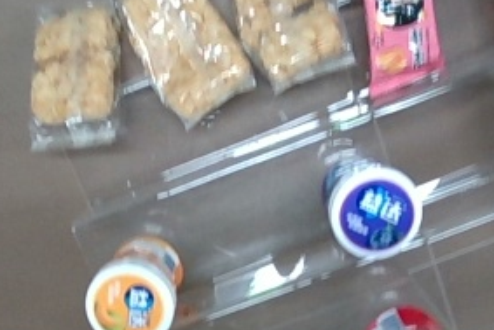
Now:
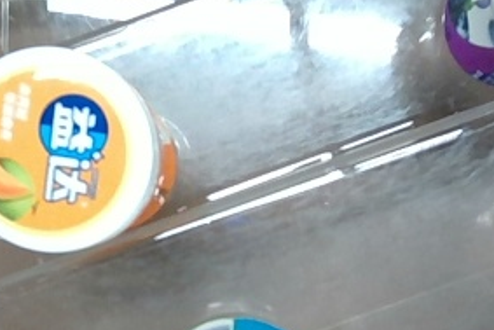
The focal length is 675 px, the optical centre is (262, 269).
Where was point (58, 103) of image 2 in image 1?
[132, 288]
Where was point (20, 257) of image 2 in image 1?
hidden
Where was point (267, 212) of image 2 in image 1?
[226, 317]
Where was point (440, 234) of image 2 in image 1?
[305, 326]
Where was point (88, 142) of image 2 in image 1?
[145, 304]
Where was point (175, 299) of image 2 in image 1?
out of view
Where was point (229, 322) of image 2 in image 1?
out of view
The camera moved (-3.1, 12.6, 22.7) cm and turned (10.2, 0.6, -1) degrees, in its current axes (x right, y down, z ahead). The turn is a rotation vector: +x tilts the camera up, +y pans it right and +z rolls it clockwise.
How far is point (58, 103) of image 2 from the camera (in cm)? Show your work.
Match in image 1: (132, 288)
Lens distortion: small
With the camera's turn undone = (132, 288) rotated by (-10.2, -0.6, 1) degrees = (120, 408)
Parallax in y = 408 - 103 = 305 px
Pixels from centre = 408 - 269 = 139 px
Depth = (focal length * move down - pixels from centre * move ahead) / parallax = (675 * 12.6 - 139 * 22.7) / 305 = (8505 - 3155.3) / 305 = 5349.7 / 305 = 17.5 cm
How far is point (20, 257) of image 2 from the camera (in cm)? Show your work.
Match in image 1: hidden, so can't triangulate
Estimated depth ~ 35.1 cm
